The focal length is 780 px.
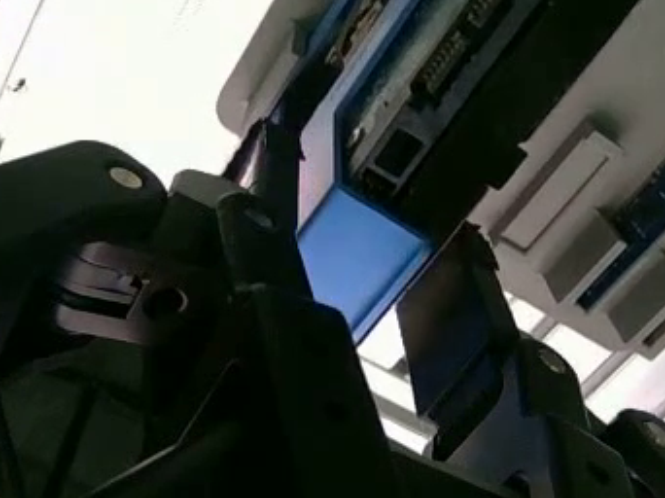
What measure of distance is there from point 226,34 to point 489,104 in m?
0.17

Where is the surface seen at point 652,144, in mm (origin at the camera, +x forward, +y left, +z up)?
(294, -120, 39)

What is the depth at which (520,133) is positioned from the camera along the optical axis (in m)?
0.13

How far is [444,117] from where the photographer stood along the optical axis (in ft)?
0.43

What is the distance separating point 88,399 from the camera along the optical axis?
1.33 meters

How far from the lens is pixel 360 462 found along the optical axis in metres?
0.07

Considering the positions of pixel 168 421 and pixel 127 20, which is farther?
pixel 127 20

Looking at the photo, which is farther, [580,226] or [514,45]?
[580,226]

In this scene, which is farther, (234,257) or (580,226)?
(580,226)

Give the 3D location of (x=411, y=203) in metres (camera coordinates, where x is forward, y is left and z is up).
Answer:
(0.136, -0.014, 0.008)

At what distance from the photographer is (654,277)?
31.6 cm

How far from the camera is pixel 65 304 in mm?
99

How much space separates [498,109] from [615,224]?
0.19 metres

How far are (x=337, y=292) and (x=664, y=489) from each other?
60 mm

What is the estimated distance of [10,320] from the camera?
0.09 metres

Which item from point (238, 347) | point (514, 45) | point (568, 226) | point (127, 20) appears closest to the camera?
point (238, 347)

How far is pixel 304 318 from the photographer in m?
0.09

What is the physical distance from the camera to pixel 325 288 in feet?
0.45

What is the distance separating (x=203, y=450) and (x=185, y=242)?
3.5cm

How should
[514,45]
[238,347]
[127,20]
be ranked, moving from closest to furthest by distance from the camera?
[238,347], [514,45], [127,20]

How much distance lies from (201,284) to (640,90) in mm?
230

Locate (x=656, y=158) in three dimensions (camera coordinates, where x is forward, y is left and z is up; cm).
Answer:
(29.7, -12.3, 3.4)

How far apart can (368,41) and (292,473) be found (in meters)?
0.11
